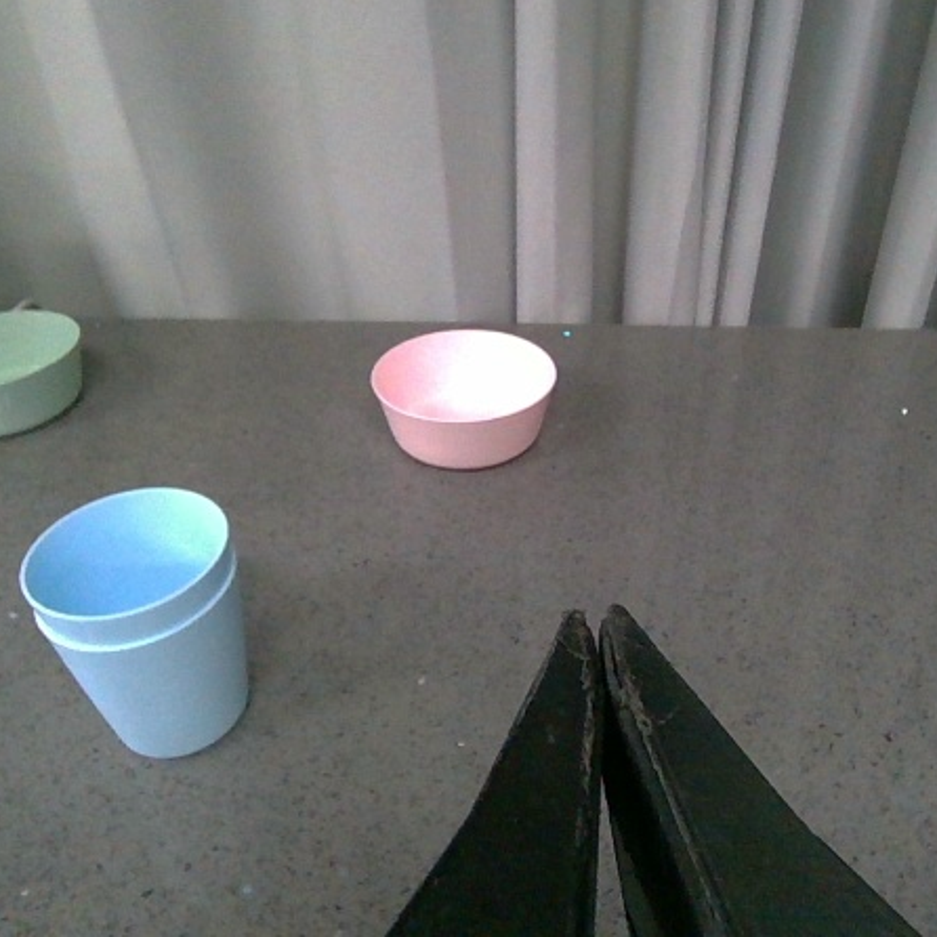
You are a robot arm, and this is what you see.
I'd like to know the distance between the pink bowl at (463, 396) and the cup at (131, 591).
[A] 76 mm
[B] 39 mm
[C] 149 mm
[D] 291 mm
Answer: D
wondering how long the cup at (131, 591) is
[A] 113 mm
[B] 209 mm
Answer: A
Which one's nearer, the cup at (131, 591) or the pink bowl at (463, 396)?
[A] the cup
[B] the pink bowl
Answer: A
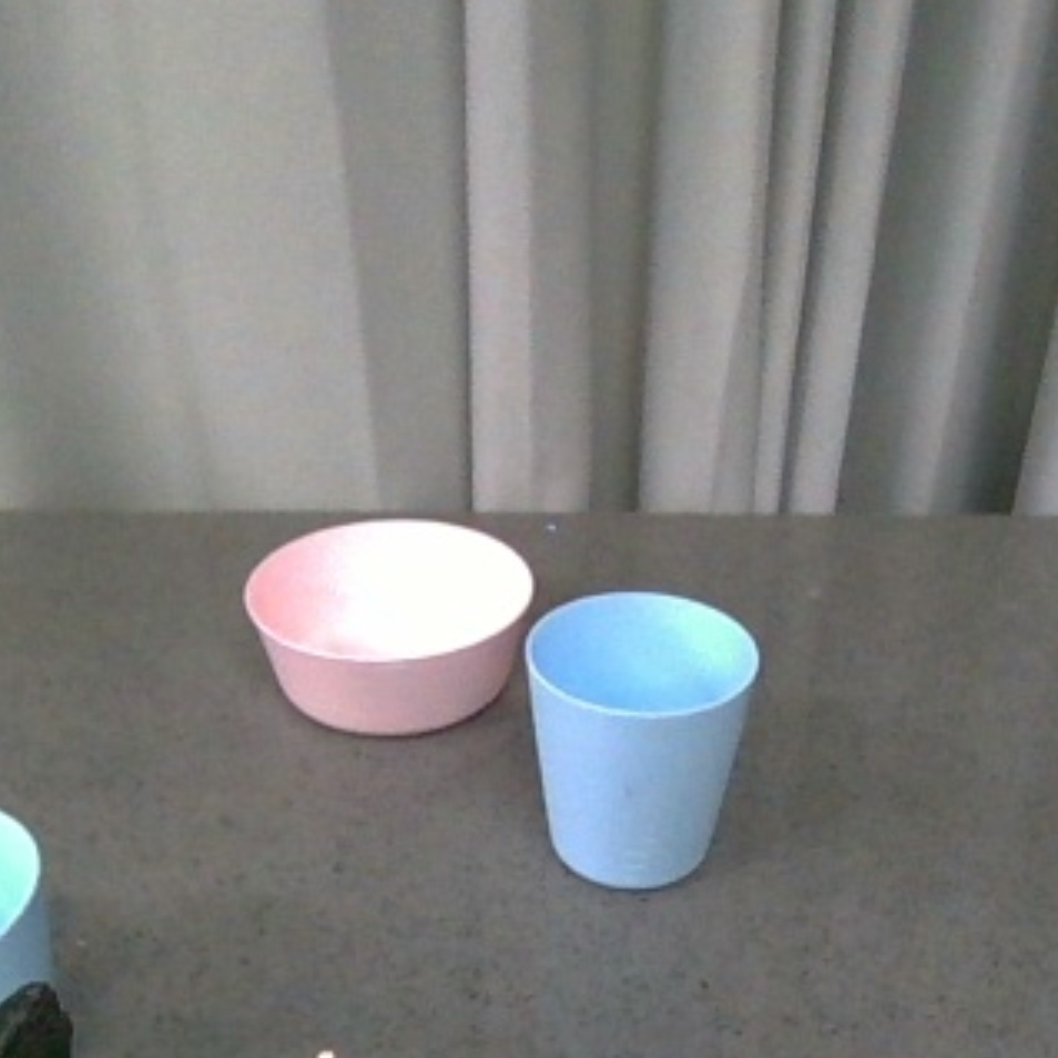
I'd like to know the distance between the pink bowl at (387, 620) and the cup at (640, 670).
[A] 171 mm
[B] 101 mm
Answer: A
Which one's nearer, the cup at (640, 670) or the pink bowl at (387, 620)?
[A] the cup
[B] the pink bowl
Answer: A
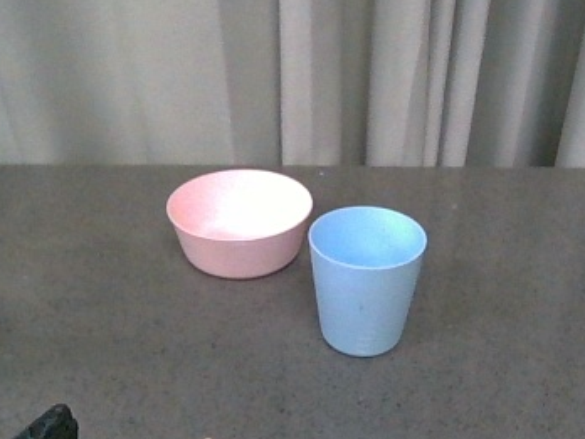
I'd like to know the distance between the pink bowl at (237, 219) and the cup at (368, 249).
[A] 346 mm
[B] 172 mm
Answer: B
Which one's nearer, the pink bowl at (237, 219) or the cup at (368, 249)?
[A] the cup
[B] the pink bowl
Answer: A
